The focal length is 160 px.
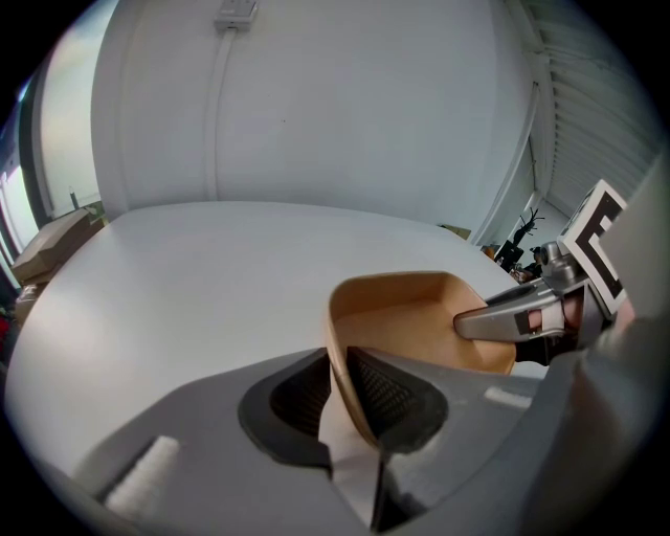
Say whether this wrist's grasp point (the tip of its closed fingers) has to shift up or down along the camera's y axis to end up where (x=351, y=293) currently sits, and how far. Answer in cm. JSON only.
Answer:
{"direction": "up", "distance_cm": 3.3}

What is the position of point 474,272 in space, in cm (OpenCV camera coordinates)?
(37.3, 0.8, 34.5)

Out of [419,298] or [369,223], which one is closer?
[419,298]

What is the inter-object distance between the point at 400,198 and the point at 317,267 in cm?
54.0

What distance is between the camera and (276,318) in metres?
0.153

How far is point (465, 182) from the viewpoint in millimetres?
681

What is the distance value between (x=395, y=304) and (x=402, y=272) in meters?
0.033

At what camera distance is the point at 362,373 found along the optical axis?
3.23 inches

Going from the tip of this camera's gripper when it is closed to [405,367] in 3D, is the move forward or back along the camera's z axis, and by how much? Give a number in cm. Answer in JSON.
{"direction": "back", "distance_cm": 4.3}

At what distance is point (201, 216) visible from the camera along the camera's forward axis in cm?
25.7

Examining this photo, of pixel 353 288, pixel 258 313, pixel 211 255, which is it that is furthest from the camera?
pixel 211 255

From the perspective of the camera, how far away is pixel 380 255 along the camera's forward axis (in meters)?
0.290

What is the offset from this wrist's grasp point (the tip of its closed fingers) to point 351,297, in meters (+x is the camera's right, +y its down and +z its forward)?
(0.005, -0.030, 0.023)

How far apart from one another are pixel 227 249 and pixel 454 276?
29.9 cm

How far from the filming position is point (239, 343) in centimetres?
12.4

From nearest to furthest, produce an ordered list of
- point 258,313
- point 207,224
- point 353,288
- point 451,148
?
point 353,288
point 258,313
point 207,224
point 451,148

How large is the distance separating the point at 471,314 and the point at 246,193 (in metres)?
0.519

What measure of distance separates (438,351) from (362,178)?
0.514 metres

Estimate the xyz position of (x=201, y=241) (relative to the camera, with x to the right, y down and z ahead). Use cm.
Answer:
(-21.5, -4.6, 20.5)

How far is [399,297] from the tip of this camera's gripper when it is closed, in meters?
0.072

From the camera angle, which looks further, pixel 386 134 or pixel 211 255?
pixel 386 134

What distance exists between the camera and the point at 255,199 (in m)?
0.391

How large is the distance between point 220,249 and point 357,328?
21.9cm

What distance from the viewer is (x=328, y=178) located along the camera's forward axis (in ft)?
1.426

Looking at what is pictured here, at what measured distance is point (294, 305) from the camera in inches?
6.71

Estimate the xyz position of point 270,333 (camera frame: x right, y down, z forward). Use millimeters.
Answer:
(-63, 61, 140)

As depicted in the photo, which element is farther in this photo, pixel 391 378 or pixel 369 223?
pixel 369 223
